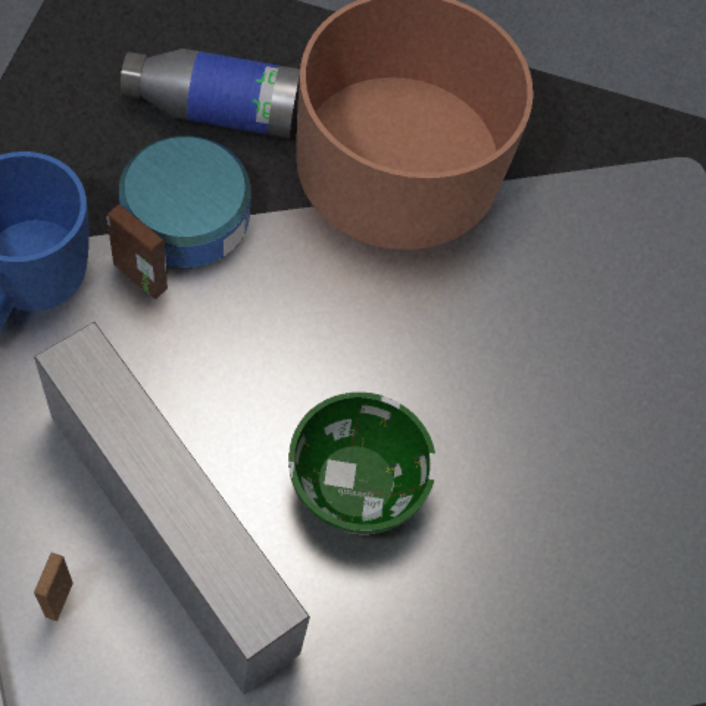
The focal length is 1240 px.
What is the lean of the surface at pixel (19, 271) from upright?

approx. 2 degrees

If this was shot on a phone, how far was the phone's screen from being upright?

approx. 63 degrees

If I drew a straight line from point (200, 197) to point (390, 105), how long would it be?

approx. 166 millimeters

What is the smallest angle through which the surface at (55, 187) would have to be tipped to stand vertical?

approx. 3 degrees

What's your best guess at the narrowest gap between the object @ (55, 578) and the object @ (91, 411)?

approx. 43 millimeters

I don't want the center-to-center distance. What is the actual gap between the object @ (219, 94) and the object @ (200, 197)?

approx. 23 millimeters

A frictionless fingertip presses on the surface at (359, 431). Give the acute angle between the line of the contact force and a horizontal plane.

approx. 38 degrees

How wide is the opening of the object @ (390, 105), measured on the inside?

approx. 140 millimeters

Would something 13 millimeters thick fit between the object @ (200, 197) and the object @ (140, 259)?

nope

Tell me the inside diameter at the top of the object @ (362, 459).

approx. 79 millimeters

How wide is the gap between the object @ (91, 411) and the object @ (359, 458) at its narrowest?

approx. 46 millimeters

